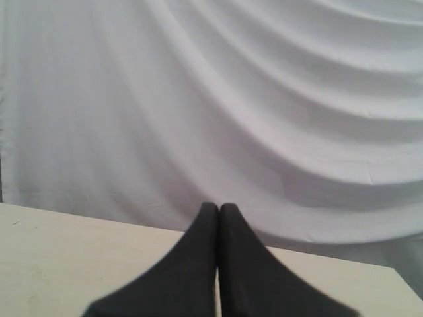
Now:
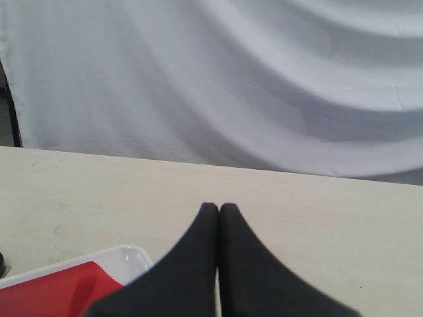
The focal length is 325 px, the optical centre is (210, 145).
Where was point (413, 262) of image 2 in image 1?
out of view
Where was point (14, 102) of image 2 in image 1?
[1, 147]
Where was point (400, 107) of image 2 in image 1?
[371, 181]
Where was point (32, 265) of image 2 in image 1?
out of view
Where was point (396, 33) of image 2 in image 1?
[369, 113]
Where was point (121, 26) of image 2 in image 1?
[116, 86]
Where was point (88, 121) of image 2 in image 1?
[72, 171]
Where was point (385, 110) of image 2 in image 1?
[358, 182]
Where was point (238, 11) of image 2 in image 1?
[226, 82]
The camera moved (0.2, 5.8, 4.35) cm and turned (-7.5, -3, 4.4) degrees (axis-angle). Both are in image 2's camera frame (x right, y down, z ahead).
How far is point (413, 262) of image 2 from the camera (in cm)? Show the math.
In image 1: out of view, so can't triangulate
Depth ≈ 47.4 cm
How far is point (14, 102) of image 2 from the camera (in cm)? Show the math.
In image 1: (1, 147)
Lens distortion: small
Without the rotation = (1, 147) rotated by (7.5, 3, -4.4) degrees = (23, 120)
Parallax in y = 120 − 102 = 18 px
Pixels from centre = 120 − 145 = -25 px
Depth = (focal length × move down − pixels from centre × move ahead) / parallax = (325 × 5.8 − (-25) × 4.35) / 18 = (1885 − (-108.75)) / 18 = 1993.75 / 18 = 110.8 cm
